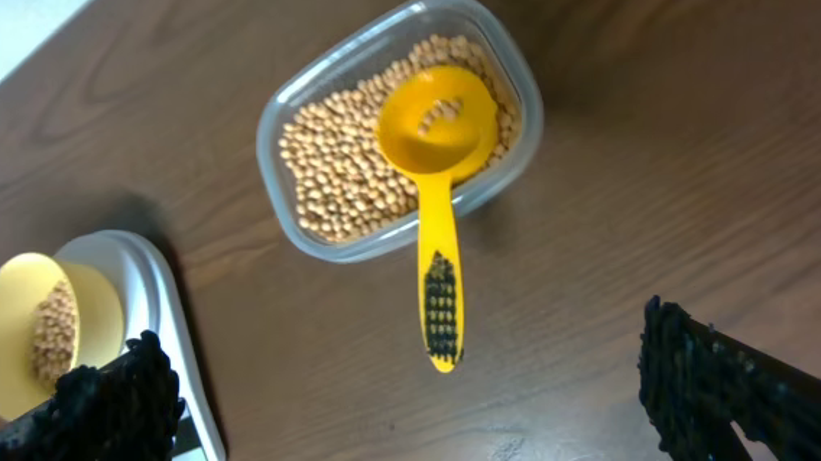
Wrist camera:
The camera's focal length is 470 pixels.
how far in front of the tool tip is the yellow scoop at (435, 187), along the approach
0.148 meters from the fingertips.
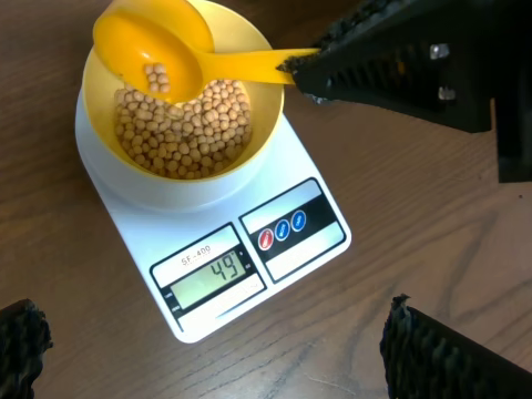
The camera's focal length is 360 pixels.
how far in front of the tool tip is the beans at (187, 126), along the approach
0.164 meters from the fingertips.
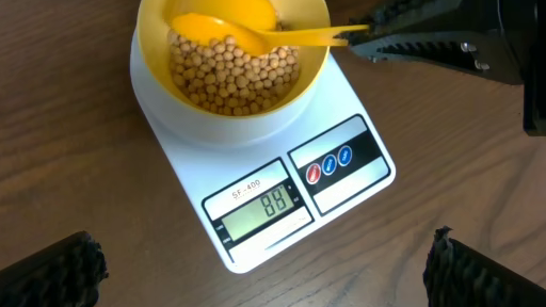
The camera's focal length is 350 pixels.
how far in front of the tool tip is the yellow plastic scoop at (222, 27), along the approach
0.139 meters from the fingertips.
